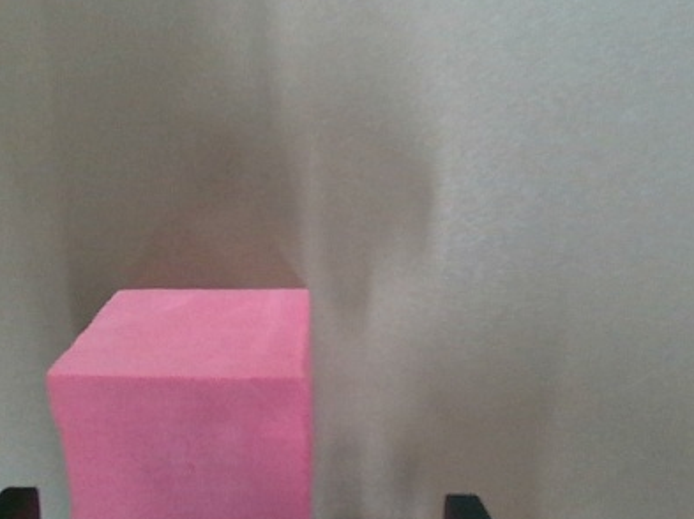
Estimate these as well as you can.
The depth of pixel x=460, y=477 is 226 mm.
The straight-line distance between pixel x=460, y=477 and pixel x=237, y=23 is 156 mm.
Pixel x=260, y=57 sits 187 mm from the camera.
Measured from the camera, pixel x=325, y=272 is 205 mm away.
